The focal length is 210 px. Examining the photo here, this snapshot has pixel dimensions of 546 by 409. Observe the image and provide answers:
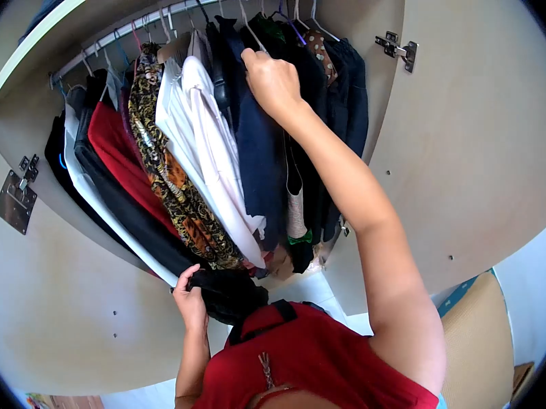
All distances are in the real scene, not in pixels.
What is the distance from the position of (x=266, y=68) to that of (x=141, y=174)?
33.3cm

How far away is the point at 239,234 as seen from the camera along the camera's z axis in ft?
1.996

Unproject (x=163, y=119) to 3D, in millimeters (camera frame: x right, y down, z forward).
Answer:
(-192, -148, 309)

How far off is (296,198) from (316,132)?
0.859ft

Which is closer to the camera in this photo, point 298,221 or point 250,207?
point 250,207

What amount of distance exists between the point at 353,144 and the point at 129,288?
783 mm

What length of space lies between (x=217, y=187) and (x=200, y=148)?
4.12 inches

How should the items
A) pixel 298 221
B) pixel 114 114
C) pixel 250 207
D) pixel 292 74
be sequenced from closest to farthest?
pixel 292 74, pixel 114 114, pixel 250 207, pixel 298 221

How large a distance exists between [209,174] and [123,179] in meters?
0.189

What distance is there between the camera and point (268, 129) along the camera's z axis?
0.385 meters

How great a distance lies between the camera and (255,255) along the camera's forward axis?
72.7 centimetres

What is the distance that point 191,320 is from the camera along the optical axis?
0.353 metres

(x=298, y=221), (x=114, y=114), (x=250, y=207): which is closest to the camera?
(x=114, y=114)

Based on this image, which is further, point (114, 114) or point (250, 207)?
point (250, 207)

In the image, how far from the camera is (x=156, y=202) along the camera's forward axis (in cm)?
42.9

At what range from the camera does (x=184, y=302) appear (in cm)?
36.0

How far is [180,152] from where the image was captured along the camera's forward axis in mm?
376

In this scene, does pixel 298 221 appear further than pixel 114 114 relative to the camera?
Yes

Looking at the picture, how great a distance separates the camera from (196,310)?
14.05 inches

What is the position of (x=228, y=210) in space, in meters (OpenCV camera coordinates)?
(-0.112, 0.016, 0.526)

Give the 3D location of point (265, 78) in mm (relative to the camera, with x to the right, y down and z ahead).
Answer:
(-9, -181, 261)

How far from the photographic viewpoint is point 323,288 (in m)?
1.434

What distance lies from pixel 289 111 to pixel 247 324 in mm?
440
